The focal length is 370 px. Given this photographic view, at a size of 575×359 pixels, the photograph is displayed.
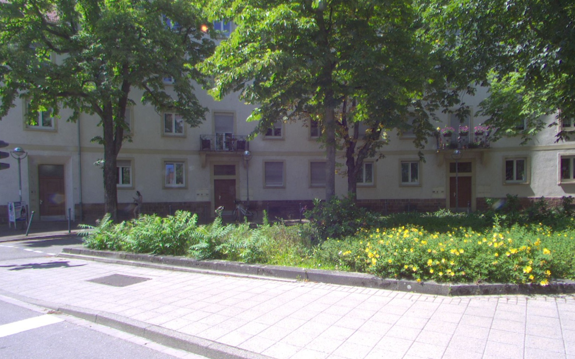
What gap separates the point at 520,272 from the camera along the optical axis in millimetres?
4769

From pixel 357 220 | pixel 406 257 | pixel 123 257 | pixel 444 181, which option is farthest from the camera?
pixel 444 181

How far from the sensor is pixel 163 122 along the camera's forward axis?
22694 millimetres

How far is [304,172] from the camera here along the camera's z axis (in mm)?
24268

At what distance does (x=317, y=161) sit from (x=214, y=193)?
6946 millimetres

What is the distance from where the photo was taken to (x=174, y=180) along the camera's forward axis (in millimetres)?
22888

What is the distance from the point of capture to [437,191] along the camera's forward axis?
2369 centimetres

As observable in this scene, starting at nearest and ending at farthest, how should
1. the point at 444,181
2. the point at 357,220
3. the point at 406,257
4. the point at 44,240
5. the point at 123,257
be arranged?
the point at 406,257, the point at 357,220, the point at 123,257, the point at 44,240, the point at 444,181

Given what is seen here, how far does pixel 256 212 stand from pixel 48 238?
9893 mm

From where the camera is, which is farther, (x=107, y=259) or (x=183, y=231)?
(x=107, y=259)

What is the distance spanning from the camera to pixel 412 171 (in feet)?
80.8

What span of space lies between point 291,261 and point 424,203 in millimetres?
18903

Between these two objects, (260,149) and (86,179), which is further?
(260,149)

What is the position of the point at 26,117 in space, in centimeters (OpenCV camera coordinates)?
(-1371, -309, 1992)

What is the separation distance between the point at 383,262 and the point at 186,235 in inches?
195

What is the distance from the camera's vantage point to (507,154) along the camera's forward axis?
22763 mm

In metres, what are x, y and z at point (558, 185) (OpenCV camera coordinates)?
(16.35, 0.36, 21.75)

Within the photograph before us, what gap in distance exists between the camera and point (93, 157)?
2121cm

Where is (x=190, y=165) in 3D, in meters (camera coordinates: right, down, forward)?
(-5.97, -0.84, 23.05)

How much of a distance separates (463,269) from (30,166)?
868 inches

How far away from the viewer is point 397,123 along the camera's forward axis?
903 centimetres

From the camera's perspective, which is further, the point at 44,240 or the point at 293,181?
the point at 293,181

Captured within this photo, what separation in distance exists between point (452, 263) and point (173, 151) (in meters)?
20.3
